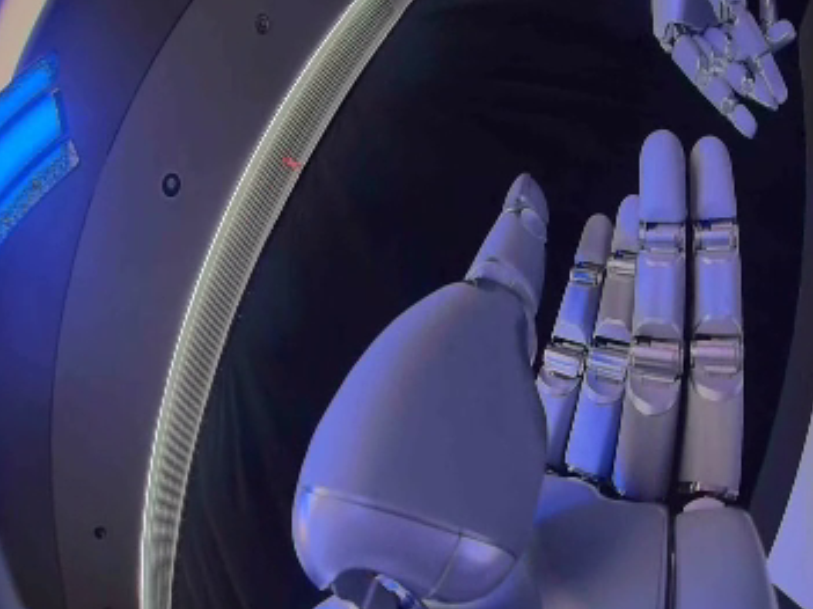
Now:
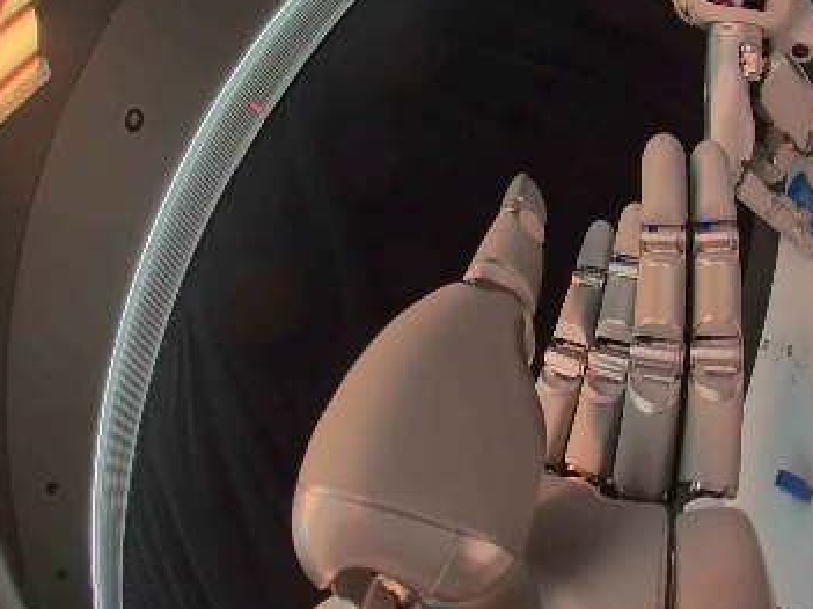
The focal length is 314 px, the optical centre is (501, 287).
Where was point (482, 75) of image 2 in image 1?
[512, 109]
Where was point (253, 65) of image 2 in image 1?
[284, 121]
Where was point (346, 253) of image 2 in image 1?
[388, 301]
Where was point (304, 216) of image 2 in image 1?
[345, 266]
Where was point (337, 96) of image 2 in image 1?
[368, 144]
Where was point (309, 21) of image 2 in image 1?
[335, 73]
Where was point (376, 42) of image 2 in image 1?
[402, 87]
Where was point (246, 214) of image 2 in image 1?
[287, 266]
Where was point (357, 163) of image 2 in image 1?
[394, 210]
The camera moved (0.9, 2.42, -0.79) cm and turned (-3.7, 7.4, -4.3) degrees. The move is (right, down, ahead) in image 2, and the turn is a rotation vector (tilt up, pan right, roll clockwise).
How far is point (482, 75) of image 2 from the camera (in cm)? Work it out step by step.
In image 1: (512, 109)
Lens distortion: too large to triangulate
Estimated depth ≈ 78.6 cm
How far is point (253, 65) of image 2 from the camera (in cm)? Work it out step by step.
In image 1: (284, 121)
Lens distortion: too large to triangulate
Estimated depth ≈ 92.7 cm
